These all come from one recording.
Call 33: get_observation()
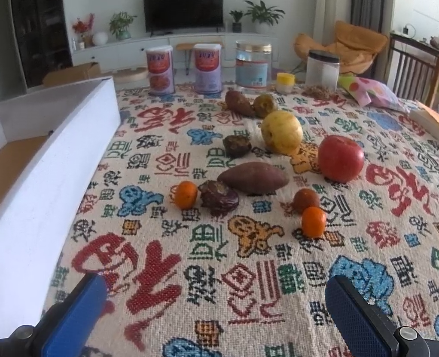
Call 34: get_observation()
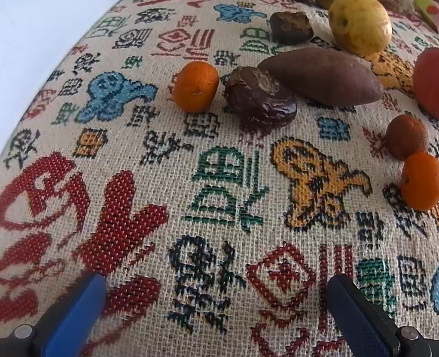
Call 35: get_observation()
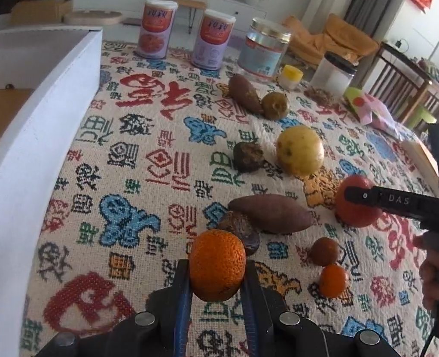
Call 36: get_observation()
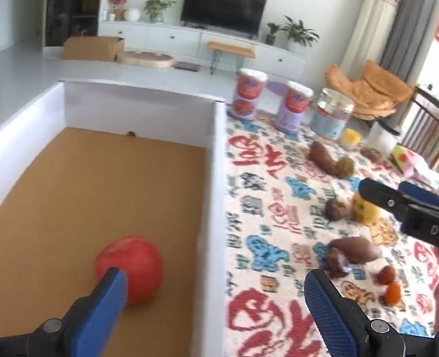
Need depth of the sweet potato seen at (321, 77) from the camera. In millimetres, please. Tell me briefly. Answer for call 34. Maybe 151mm.
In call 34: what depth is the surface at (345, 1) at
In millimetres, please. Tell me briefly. The depth is 189mm.
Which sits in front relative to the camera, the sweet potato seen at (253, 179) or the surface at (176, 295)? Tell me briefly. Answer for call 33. Closer: the surface at (176, 295)
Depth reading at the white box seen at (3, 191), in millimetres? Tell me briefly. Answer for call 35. 127mm, roughly.
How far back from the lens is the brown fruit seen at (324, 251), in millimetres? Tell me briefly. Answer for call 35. 252mm, roughly.
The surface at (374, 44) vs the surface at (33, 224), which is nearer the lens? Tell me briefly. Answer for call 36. The surface at (33, 224) is nearer.
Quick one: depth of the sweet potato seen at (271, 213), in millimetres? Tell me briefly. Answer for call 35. Roughly 257mm.
